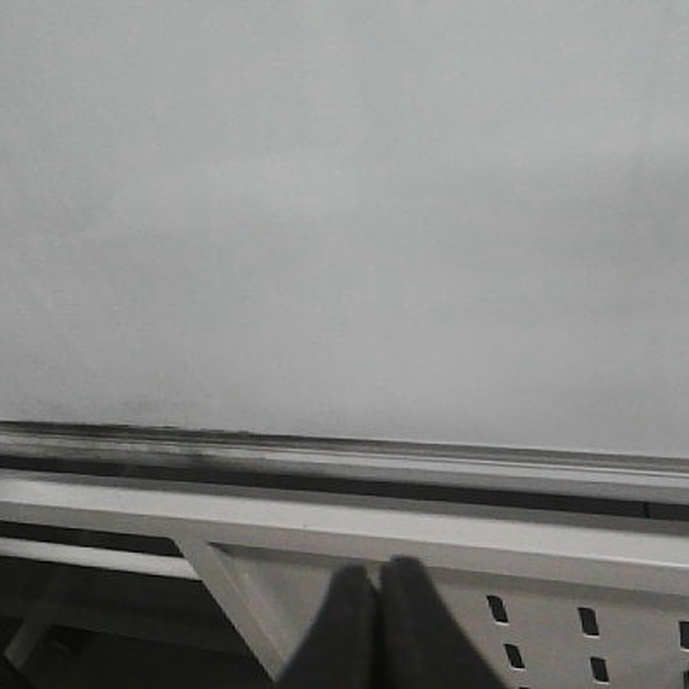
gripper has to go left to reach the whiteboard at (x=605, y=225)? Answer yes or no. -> no
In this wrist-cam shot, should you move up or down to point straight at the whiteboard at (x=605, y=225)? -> up
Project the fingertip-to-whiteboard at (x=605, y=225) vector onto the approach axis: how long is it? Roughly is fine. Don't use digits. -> eleven centimetres
